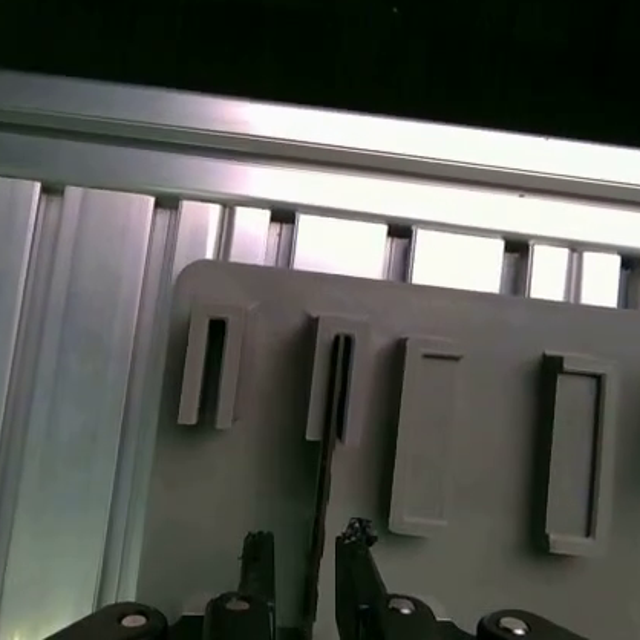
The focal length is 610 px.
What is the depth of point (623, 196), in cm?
20.5
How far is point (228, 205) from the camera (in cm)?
20.4
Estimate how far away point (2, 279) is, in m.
0.200
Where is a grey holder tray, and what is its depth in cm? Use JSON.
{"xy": [516, 432], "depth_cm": 19.3}
